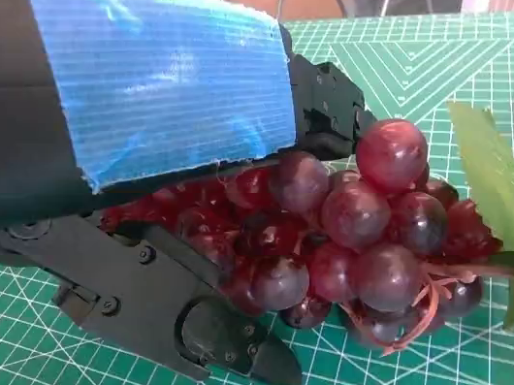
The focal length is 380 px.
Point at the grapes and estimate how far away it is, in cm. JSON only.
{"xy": [365, 243], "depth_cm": 10.4}
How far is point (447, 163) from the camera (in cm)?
18.0
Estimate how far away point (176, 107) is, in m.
0.071
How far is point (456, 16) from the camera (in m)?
0.270
